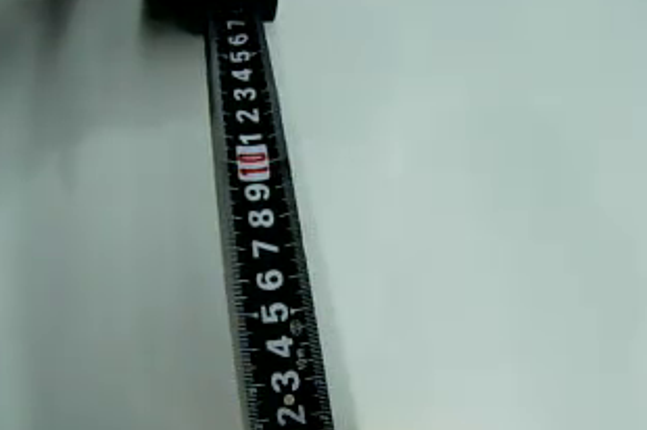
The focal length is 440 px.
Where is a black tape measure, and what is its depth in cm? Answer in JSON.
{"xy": [282, 374], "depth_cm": 11.4}
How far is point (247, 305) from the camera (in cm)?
12.1
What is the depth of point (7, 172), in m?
0.167
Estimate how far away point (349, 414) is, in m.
0.129
